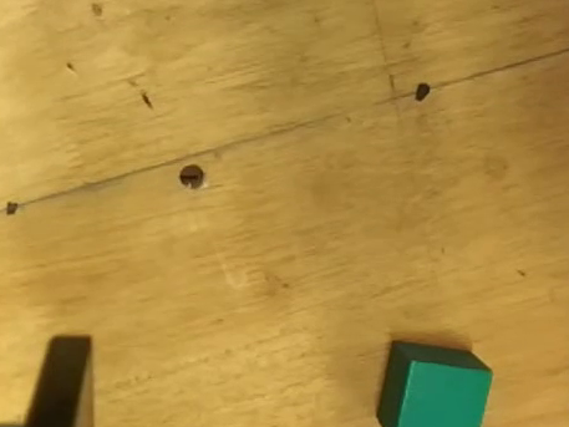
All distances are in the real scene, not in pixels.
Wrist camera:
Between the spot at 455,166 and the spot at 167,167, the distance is 108 mm.
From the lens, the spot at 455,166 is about 356 mm away.
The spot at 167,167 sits 341 mm from the camera.
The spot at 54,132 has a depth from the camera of 333 mm.
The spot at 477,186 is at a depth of 359 mm.
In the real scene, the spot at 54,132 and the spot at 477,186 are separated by 161 mm, point to point.
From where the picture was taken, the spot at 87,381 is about 138 mm away.
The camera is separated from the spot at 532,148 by 359 mm.
